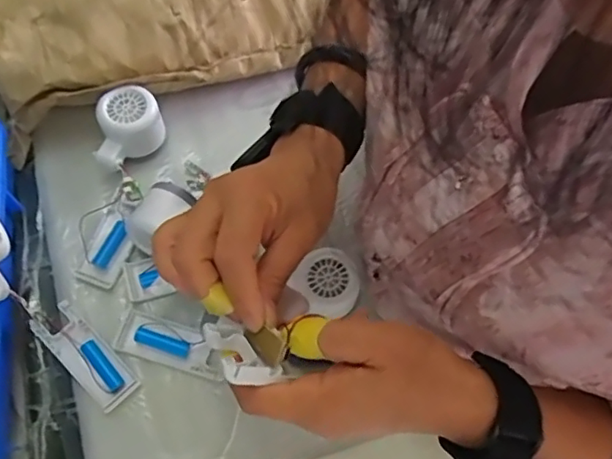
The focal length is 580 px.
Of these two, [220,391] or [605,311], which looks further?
[220,391]

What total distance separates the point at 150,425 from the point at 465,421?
1.017 feet

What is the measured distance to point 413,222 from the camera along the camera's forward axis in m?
0.346

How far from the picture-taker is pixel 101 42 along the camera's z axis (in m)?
0.544

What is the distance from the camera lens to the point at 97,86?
1.838ft

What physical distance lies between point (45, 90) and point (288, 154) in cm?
32.0

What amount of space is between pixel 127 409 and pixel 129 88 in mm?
300

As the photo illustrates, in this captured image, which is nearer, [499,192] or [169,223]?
[499,192]

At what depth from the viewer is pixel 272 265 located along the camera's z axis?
323mm

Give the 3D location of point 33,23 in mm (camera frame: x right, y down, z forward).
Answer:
(-252, -190, 541)

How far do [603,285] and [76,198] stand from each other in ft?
1.659

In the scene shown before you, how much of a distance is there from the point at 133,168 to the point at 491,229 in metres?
0.398

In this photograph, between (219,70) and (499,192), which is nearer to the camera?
(499,192)

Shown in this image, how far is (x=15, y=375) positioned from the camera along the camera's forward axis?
510 mm

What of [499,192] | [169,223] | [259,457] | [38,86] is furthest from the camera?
[38,86]

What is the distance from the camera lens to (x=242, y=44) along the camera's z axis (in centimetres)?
58.5

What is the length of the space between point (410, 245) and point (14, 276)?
1.287ft

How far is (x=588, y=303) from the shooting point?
262mm

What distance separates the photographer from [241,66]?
23.40 inches

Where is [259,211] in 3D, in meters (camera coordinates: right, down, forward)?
(-0.025, -0.009, 0.308)

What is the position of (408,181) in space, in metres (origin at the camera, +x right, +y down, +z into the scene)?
(0.059, -0.027, 0.340)

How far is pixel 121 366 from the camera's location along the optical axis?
0.513 metres

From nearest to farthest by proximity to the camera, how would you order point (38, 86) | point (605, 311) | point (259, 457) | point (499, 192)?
point (605, 311) < point (499, 192) < point (259, 457) < point (38, 86)
